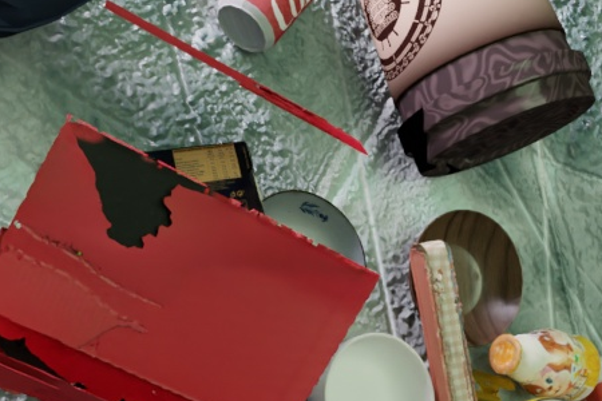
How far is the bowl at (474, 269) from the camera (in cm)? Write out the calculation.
Edges: (445, 212), (506, 332)
Actual size ≈ 11.7 cm
Size in pixels = √((506 − 445)² + (332 − 212)²) = 135 px
Focal length ≈ 1230 px
Depth = focal length × actual size / size in pixels = 1230 × 11.7 / 135 = 106.6 cm
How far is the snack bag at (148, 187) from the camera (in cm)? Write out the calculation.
Edges: (93, 186), (255, 186)
Actual size ≈ 11.9 cm
Size in pixels = 255 − 93 = 162 px
Depth = focal length × actual size / size in pixels = 1230 × 11.9 / 162 = 90.4 cm
